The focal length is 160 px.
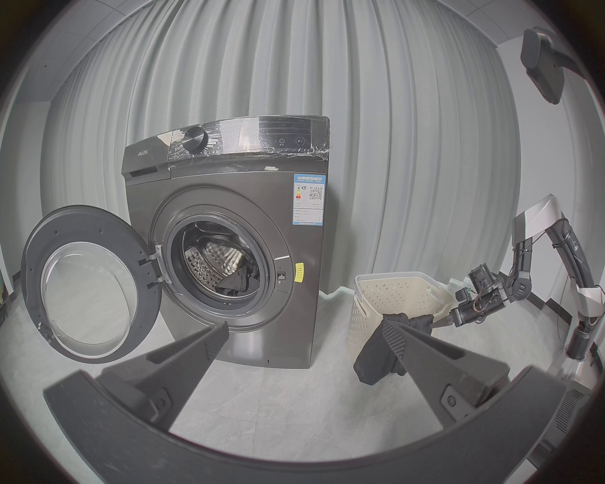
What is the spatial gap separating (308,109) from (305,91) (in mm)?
106

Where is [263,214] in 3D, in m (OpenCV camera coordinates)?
(-0.088, -0.061, 0.357)

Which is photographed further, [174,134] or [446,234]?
[446,234]

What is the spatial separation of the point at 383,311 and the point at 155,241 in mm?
973

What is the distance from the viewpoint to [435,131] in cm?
70.9

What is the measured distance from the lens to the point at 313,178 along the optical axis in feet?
1.073

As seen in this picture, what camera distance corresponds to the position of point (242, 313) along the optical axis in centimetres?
45.6

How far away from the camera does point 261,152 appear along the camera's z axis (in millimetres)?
299

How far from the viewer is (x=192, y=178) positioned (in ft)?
1.053

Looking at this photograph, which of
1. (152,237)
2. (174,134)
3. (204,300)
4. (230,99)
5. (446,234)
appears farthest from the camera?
(446,234)

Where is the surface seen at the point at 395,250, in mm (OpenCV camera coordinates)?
(598, 59, 962)

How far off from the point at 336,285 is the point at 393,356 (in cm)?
66.8

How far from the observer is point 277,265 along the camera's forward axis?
0.404m

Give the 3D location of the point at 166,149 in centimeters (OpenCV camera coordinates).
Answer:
(-33.2, -22.6, 29.1)

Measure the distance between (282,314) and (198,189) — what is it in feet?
1.323

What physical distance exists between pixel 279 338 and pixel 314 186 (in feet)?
1.550

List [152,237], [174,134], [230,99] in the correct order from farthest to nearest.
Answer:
[230,99]
[152,237]
[174,134]

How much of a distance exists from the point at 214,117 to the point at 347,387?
1.468 meters

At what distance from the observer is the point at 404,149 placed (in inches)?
30.68

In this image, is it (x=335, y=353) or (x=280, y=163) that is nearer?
(x=280, y=163)

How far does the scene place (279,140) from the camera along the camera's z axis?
0.295 m

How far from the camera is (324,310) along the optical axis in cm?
93.1

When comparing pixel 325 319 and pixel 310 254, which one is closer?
pixel 310 254
